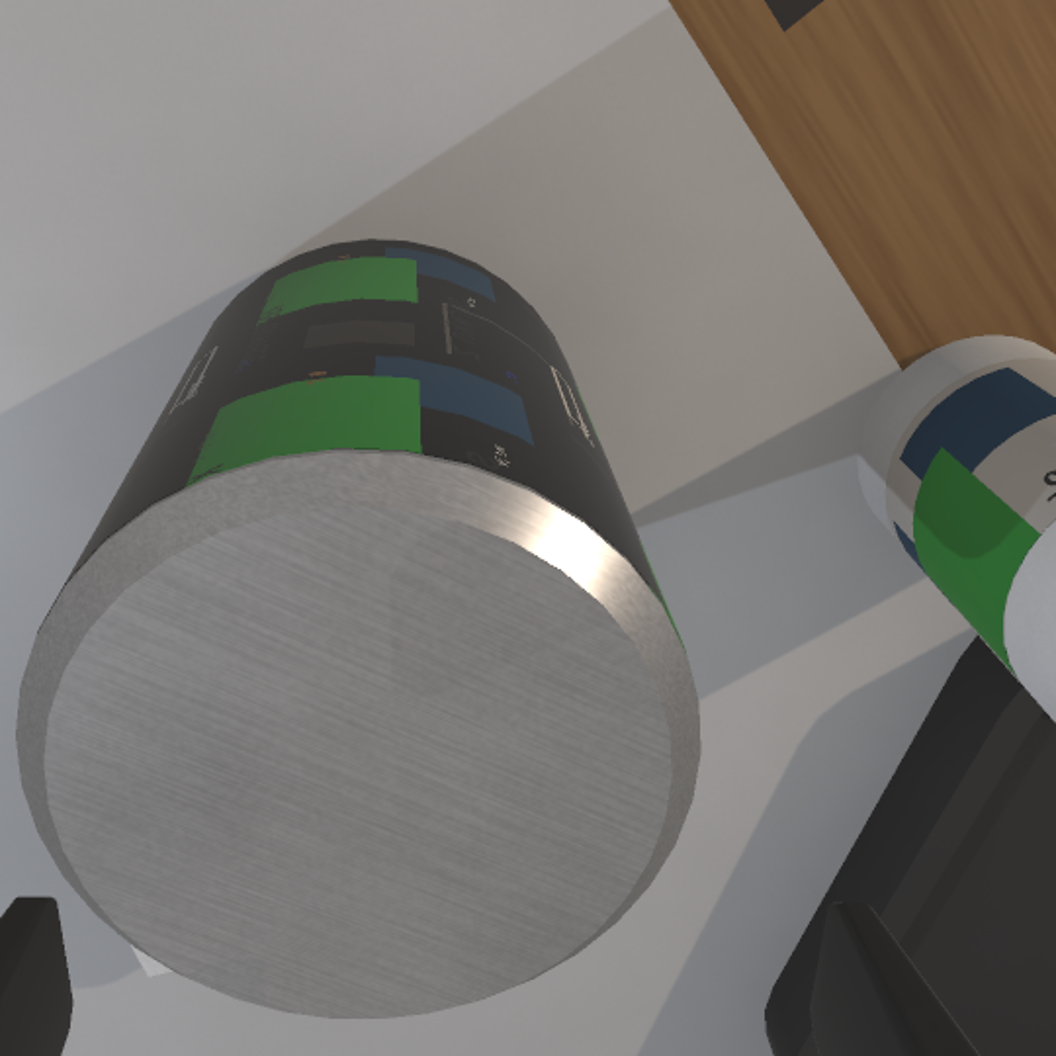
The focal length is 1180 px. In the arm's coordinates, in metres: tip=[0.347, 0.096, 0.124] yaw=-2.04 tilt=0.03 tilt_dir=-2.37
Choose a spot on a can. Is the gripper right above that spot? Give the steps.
Can: at (364, 658)
Going straight down, the gripper lands at: (436, 770)
Error right in the picture: about -0.007 m
Error up in the picture: about 0.013 m
Picture right, in the arm's axes = (cos(yaw), sin(yaw)) = (cos(-2.04), sin(-2.04)) = (-0.452, -0.892)
Picture up, in the arm's axes = (-sin(yaw), cos(yaw)) = (0.892, -0.452)
Move = error right * picture right + error up * picture up = -0.007 * (-0.452, -0.892) + 0.013 * (0.892, -0.452) = (0.015, 0.000) m
Target = tip + move = (0.347, 0.096) + (0.015, 0.000) = (0.362, 0.096) m
Length of the move = sqrt(0.015^2 + 0.000^2) = 0.015 m
Lined up (within 0.02 m)? 0.015 < 0.02, so yes
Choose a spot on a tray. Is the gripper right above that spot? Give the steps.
Tray: at (1017, 884)
Going straight down, the gripper lands at: (436, 770)
Error right in the picture: about 0.138 m
Error up in the picture: about -0.115 m
Picture right, in the arm's axes = (cos(yaw), sin(yaw)) = (cos(-2.04), sin(-2.04)) = (-0.452, -0.892)
Picture up, in the arm's axes = (-sin(yaw), cos(yaw)) = (0.892, -0.452)
Move = error right * picture right + error up * picture up = 0.138 * (-0.452, -0.892) + (-0.115) * (0.892, -0.452) = (-0.165, -0.071) m
Target = tip + move = (0.347, 0.096) + (-0.165, -0.071) = (0.182, 0.025) m
Length of the move = sqrt((-0.165)^2 + (-0.071)^2) = 0.180 m
Lined up (within 0.02 m)? 0.180 >= 0.02, so no
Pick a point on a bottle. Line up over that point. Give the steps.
Bottle: at (1033, 525)
Going straight down, the gripper lands at: (436, 770)
Error right in the picture: about 0.088 m
Error up in the picture: about 0.004 m
Picture right, in the arm's axes = (cos(yaw), sin(yaw)) = (cos(-2.04), sin(-2.04)) = (-0.452, -0.892)
Picture up, in the arm's axes = (-sin(yaw), cos(yaw)) = (0.892, -0.452)
Move = error right * picture right + error up * picture up = 0.088 * (-0.452, -0.892) + 0.004 * (0.892, -0.452) = (-0.036, -0.080) m
Target = tip + move = (0.347, 0.096) + (-0.036, -0.080) = (0.311, 0.016) m
Length of the move = sqrt((-0.036)^2 + (-0.080)^2) = 0.088 m
Lined up to begin with (within 0.02 m)? 0.088 >= 0.02, so no
